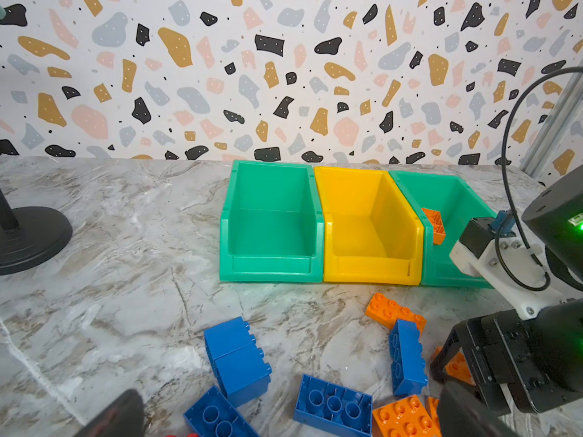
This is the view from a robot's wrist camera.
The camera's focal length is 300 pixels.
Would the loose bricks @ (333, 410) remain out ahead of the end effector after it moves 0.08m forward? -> Yes.
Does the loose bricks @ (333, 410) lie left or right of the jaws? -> Right.
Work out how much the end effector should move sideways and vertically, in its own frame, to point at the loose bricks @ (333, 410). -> Right 0.038m, then down 0.158m.
